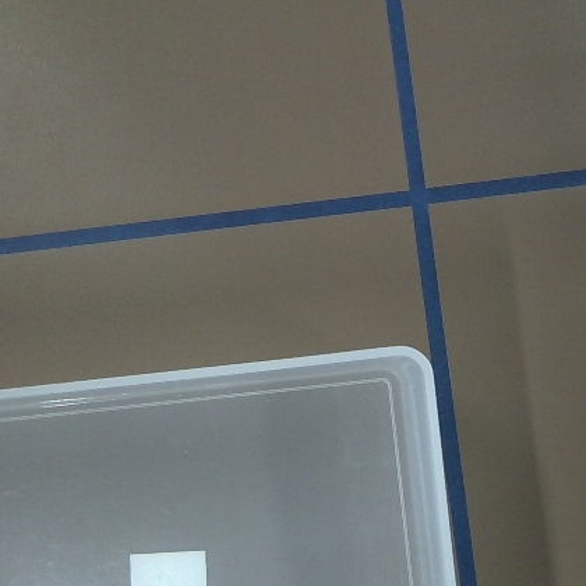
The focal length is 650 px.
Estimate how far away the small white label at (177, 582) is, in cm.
39.2
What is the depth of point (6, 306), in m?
0.397
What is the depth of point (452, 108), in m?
0.404
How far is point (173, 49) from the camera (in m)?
0.408
